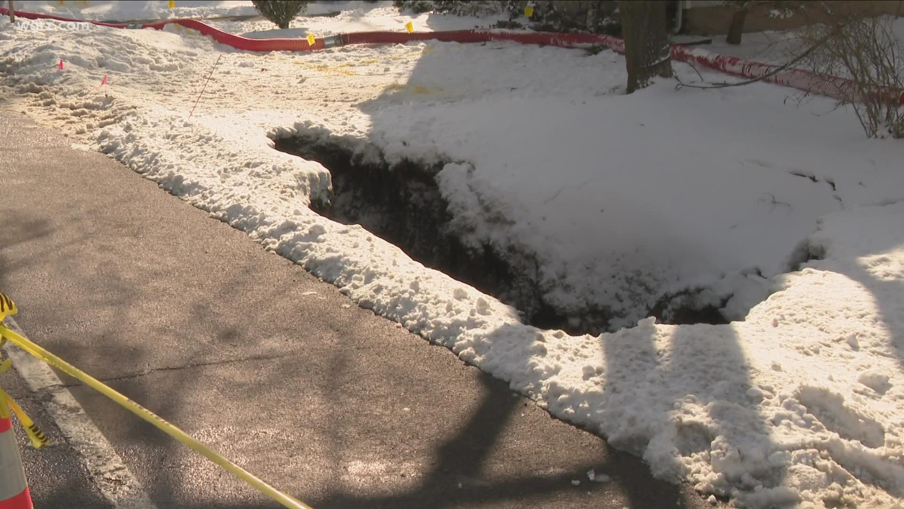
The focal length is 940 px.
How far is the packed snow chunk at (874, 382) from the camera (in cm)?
424.6
